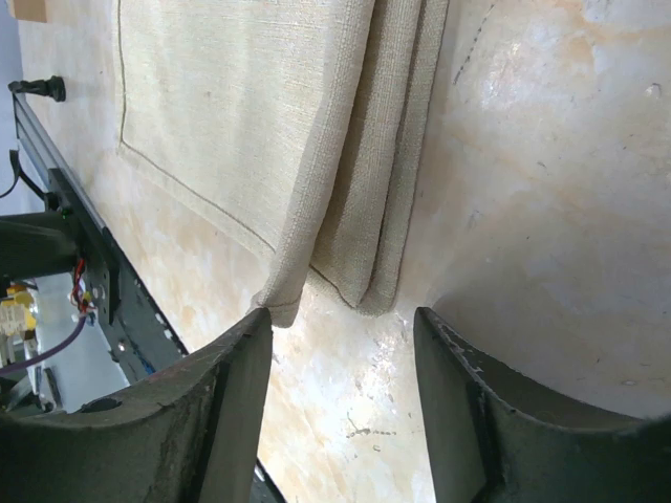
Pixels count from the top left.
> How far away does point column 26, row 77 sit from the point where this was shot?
About 55.5 cm.
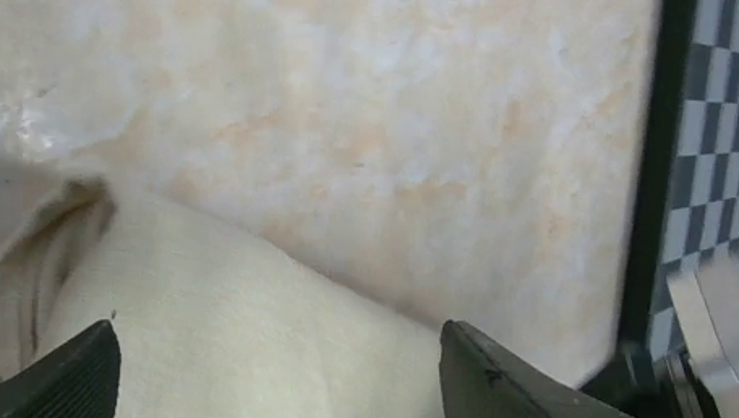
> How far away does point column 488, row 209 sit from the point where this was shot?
About 35.4 cm.
